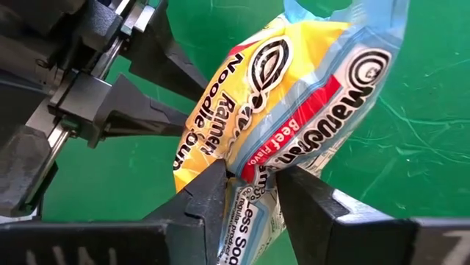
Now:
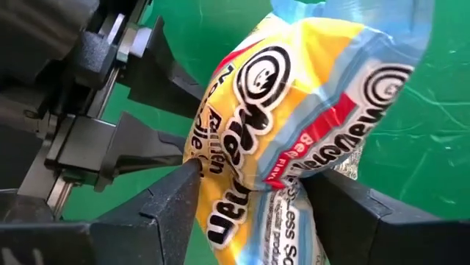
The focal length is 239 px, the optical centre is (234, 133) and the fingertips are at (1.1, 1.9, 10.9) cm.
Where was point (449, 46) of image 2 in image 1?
[425, 70]
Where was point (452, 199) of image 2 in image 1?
[403, 205]
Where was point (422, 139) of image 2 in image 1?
[388, 149]
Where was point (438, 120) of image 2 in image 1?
[404, 134]
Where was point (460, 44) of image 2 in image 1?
[434, 70]
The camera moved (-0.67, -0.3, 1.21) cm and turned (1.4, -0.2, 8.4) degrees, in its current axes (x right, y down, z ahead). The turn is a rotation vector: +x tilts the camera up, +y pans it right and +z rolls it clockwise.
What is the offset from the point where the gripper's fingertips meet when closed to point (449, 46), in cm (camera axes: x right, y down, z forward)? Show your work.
Match in image 1: (425, 70)
Lens distortion: small
Without the rotation = (425, 70) rotated by (-1.4, 0.2, -8.4) degrees = (414, 49)
Shift in x = 414 - 449 = -35 px
Pixels from centre = 414 - 234 = 180 px
Depth = (focal length × move right - pixels from centre × move ahead) / shift = (239 × (-0.67) - 180 × 1.21) / (-35) = (-160.13 - 217.8) / (-35) = -377.93 / (-35) = 10.8 cm
Right of the camera ≈ 9.9 cm
Down from the camera ≈ -3.9 cm
From the fingertips = (right, down, depth) - fingertips = (9.9, -3.9, 10.8) - (1.1, 1.9, 10.9) = (8.8, -5.8, -0.1) cm
If I closed now, would that point be between the fingertips? no
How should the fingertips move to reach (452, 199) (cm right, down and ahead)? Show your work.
Match in image 1: (403, 205)
Lens distortion: small
Without the rotation = (403, 205) rotated by (-1.4, 0.2, -8.4) degrees = (415, 186)
Shift in x = 415 - 452 = -37 px
Pixels from centre = 415 - 234 = 181 px
Depth = (focal length × move right - pixels from centre × move ahead) / shift = (239 × (-0.67) - 181 × 1.21) / (-37) = (-160.13 - 219.01) / (-37) = -379.14 / (-37) = 10.2 cm
Right of the camera = (x - centre x) × depth / focal length = (452 - 234) × 10.2 / 239 = 9.3 cm
Down from the camera = (y - centre y) × depth / focal length = (199 - 133) × 10.2 / 239 = 2.8 cm
From the fingertips = (right, down, depth) - fingertips = (9.3, 2.8, 10.2) - (1.1, 1.9, 10.9) = (8.2, 0.9, -0.7) cm
If I closed now, would that point be between the fingertips? no
